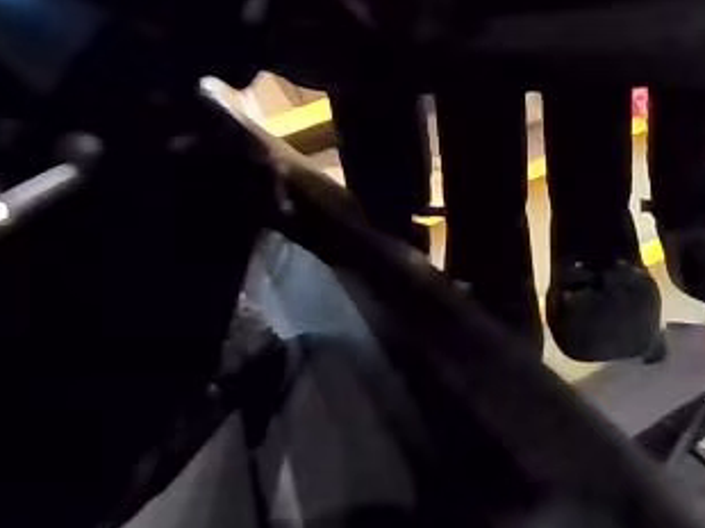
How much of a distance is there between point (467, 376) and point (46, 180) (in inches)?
1.41

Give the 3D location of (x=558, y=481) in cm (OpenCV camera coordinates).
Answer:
(1.6, 1.7, 5.1)

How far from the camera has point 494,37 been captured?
0.062 metres

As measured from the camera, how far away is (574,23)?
0.193 ft

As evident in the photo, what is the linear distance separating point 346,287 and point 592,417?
0.091 ft

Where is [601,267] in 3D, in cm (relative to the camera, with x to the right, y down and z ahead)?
(4.3, 0.1, 11.4)

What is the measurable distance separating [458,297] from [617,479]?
0.076ft

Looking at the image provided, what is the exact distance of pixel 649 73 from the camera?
0.221ft

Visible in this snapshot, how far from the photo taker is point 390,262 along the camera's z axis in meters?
0.070

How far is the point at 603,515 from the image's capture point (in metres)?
0.048

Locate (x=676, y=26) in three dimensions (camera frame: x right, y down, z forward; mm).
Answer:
(29, -21, 58)

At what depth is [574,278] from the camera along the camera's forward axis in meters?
0.115

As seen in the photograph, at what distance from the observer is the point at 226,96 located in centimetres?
7.0

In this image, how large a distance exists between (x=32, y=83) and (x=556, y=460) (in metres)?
0.050

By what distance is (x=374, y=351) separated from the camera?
6.6cm

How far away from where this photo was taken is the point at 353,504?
0.205 ft
